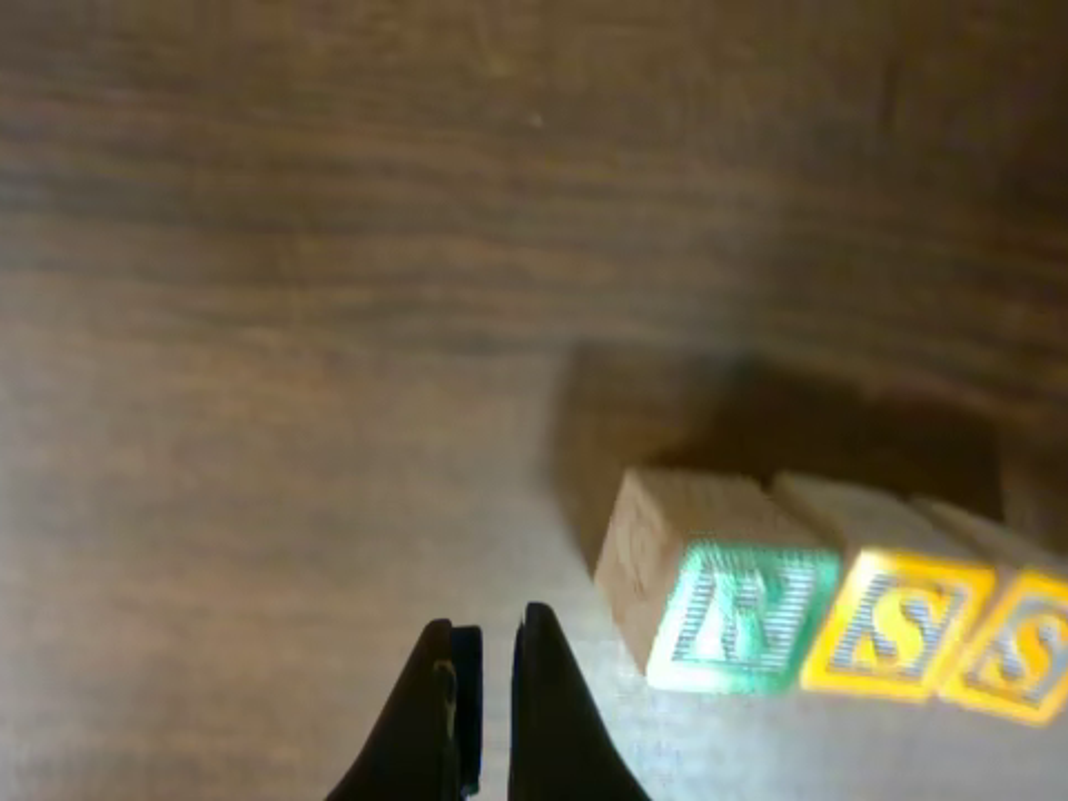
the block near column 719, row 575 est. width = 5 cm.
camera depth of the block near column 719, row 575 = 12 cm.
